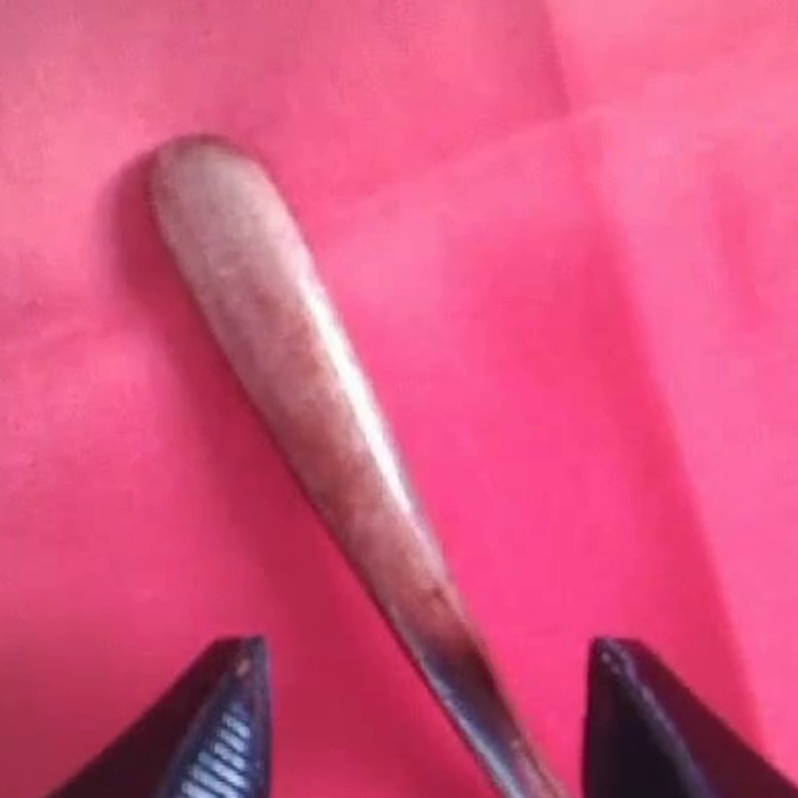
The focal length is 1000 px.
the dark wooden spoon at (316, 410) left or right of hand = left
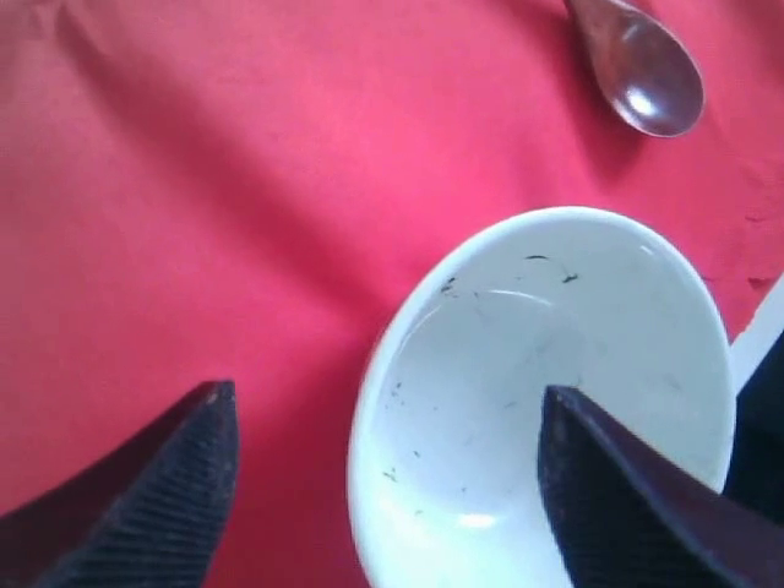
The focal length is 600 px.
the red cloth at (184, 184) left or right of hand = left
